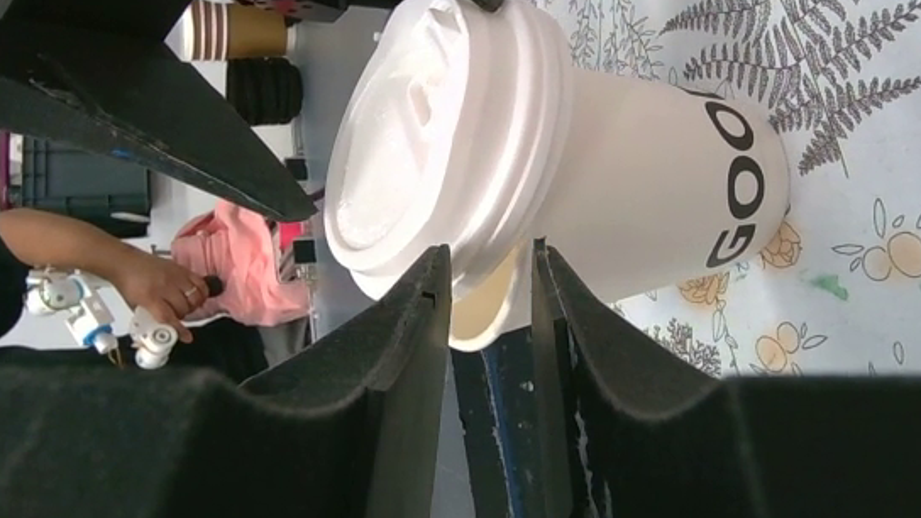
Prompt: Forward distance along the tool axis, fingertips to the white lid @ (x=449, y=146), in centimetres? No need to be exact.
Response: Around 2 cm

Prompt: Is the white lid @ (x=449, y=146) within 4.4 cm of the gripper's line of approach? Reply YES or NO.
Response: YES

